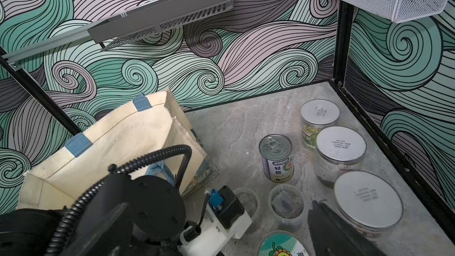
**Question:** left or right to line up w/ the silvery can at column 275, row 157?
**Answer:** right

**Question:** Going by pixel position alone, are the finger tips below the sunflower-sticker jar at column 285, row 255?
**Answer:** no

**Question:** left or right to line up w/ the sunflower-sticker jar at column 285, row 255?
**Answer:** right

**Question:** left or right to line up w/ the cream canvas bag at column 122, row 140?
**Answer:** left

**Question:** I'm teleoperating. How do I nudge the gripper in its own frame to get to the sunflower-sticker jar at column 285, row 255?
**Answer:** right by 10.2 cm, down by 22.5 cm, forward by 9.5 cm

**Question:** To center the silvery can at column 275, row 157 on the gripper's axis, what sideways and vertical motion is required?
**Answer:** right by 12.7 cm, down by 18.0 cm

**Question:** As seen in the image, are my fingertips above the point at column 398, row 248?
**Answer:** yes

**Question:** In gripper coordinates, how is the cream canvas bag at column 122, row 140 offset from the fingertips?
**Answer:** left by 23.9 cm, down by 17.6 cm, forward by 30.6 cm

